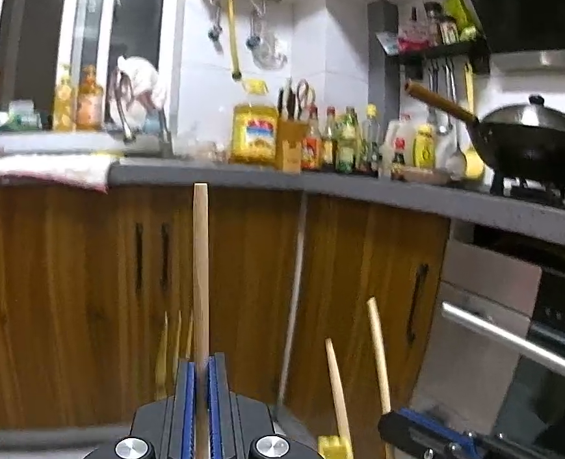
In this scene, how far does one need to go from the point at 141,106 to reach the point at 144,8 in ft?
2.04

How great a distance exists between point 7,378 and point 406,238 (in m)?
0.98

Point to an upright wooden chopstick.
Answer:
(200,265)

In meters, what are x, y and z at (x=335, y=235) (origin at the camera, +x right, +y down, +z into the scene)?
(0.128, 0.012, 0.969)

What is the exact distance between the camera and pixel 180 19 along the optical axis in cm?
139.9

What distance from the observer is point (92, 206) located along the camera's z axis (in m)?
0.82

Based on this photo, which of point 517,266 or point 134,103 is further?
point 134,103

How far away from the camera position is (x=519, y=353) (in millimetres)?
523

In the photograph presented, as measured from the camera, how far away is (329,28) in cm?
140.2

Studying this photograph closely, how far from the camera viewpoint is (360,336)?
34.23 inches

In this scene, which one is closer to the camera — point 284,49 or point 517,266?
point 517,266

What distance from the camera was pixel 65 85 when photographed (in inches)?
48.95

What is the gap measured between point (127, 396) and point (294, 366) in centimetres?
48.0

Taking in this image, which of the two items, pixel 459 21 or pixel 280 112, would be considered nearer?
pixel 459 21

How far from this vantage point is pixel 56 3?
1251 millimetres

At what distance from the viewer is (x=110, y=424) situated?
0.93 m

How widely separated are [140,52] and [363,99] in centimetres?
92.0

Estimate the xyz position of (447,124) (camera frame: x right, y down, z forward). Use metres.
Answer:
(0.567, -0.357, 1.244)

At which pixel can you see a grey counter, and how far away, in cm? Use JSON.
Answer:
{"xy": [268, 177], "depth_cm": 99.9}
